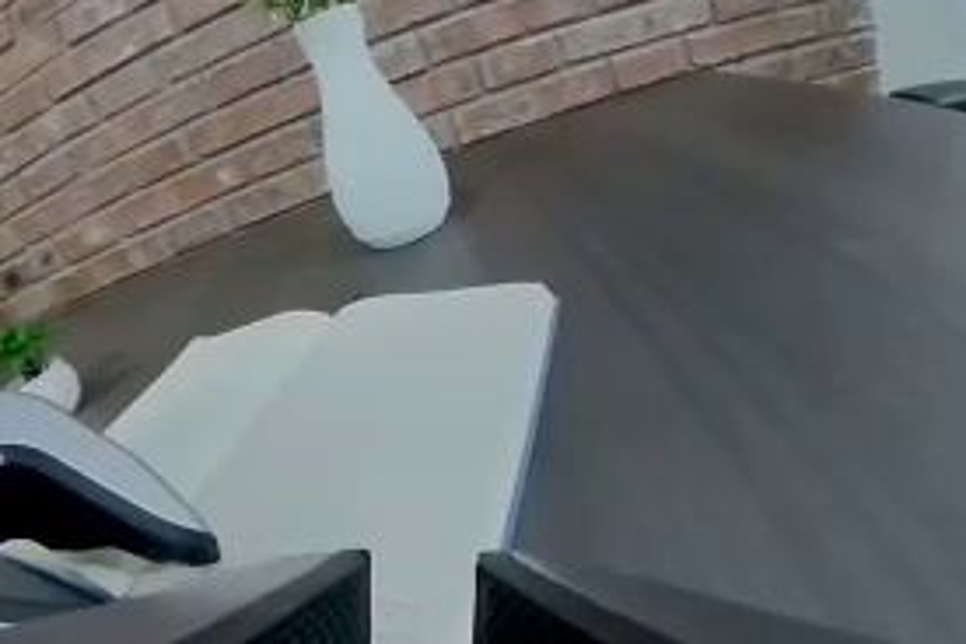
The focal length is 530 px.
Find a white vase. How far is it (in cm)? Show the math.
Pixel: (383, 166)
Edges: (324, 143), (412, 108)
Size in the image = sqrt((412 - 324)^2 + (143 - 108)^2) = 95 px
True size: about 8.1 cm
Depth = focal length * true size / size in the image = 530 * 8.1 / 95 = 45.2 cm
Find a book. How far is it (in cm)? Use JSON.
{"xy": [376, 425], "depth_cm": 24.0}
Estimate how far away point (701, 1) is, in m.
0.670
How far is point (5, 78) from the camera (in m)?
0.672
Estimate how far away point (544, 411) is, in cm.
21.8
